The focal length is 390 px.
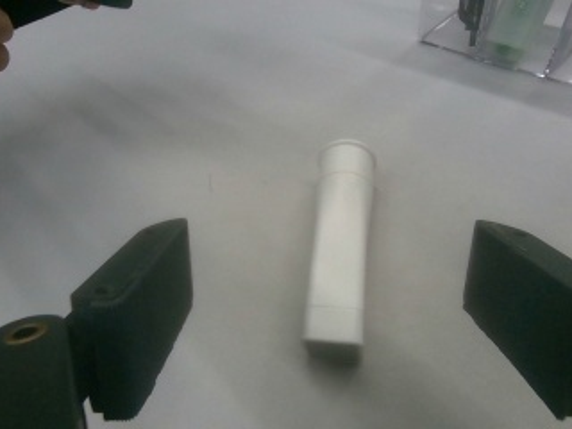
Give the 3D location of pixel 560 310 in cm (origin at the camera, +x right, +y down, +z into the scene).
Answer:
(4.9, 1.7, 6.8)

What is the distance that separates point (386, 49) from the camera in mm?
259

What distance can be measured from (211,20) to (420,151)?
0.227 metres

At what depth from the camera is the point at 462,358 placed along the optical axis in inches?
5.08

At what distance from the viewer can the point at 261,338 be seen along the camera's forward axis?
0.474ft

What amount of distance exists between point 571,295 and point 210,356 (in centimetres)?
11.6

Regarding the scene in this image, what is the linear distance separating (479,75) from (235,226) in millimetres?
169

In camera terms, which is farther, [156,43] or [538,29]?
[156,43]

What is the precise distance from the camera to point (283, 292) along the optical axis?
155mm

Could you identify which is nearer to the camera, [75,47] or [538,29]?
[538,29]

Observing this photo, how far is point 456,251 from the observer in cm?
15.5

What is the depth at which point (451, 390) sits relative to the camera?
12.3 centimetres

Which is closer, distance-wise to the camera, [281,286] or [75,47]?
[281,286]

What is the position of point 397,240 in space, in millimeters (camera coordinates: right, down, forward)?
(47, 11, 162)

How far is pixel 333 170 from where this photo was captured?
162 mm

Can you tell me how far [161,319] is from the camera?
0.256 ft

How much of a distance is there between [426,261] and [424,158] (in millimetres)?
60
